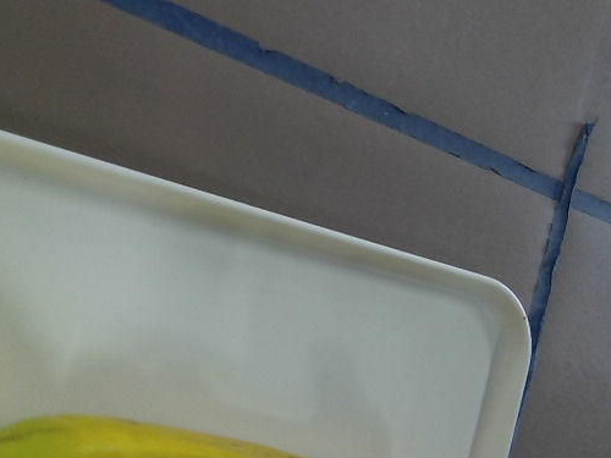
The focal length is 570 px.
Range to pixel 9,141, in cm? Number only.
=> 17.4
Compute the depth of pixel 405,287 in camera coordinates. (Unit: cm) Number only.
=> 23.8
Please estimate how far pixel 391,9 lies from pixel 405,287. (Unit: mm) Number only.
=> 116
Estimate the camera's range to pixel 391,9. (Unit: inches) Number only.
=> 9.2
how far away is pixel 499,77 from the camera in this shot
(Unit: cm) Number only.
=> 25.8
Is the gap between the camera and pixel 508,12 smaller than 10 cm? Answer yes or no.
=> No
